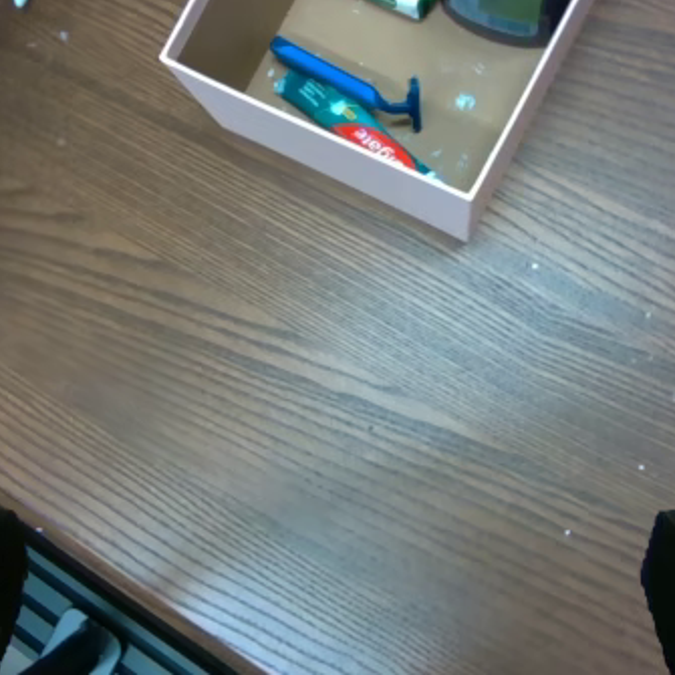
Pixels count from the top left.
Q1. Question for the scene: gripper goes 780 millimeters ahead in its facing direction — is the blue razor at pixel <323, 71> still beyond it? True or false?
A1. false

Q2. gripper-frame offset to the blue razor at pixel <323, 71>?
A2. 3 millimeters left, then 36 millimeters up, then 372 millimeters forward

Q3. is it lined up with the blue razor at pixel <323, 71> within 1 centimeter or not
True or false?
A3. false

